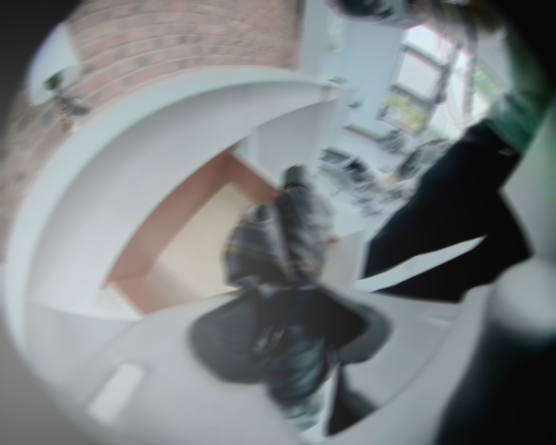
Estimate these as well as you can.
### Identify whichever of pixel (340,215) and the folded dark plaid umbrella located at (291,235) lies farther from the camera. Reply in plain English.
Farther: pixel (340,215)

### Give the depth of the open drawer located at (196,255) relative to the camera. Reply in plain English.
I'd estimate 223 millimetres.

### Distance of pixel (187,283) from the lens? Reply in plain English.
I'd say 197 millimetres.

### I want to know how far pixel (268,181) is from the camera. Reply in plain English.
About 230 millimetres from the camera.

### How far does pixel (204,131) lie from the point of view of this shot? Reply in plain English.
Looks like 108 millimetres.

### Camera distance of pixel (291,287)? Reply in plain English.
It's roughly 84 millimetres from the lens.

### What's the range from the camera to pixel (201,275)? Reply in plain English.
214 millimetres, roughly.

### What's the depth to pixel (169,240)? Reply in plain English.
The camera is 205 millimetres from pixel (169,240).

